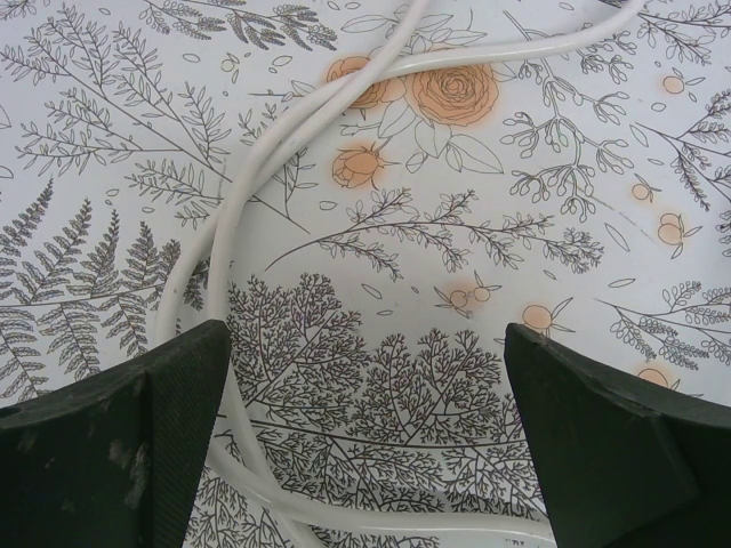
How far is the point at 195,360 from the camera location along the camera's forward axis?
0.121m

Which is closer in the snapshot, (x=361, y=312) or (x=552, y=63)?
(x=361, y=312)

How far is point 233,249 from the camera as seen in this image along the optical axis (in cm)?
17.6

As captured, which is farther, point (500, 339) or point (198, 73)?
point (198, 73)

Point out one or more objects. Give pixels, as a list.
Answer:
- white cable (250, 174)

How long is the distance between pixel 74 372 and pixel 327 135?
134 millimetres

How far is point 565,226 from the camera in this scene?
17.9cm

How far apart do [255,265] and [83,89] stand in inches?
4.40

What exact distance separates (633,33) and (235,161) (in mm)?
186

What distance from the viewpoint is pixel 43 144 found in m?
0.186

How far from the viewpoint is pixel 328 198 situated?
7.14 inches

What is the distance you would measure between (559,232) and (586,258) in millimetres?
15

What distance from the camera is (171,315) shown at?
0.167 meters

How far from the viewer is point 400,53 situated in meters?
0.196

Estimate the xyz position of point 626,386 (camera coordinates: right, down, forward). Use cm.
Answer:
(5.3, 2.2, 8.9)

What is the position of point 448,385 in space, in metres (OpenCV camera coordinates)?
(0.032, 0.041, 0.165)

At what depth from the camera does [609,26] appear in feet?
0.629
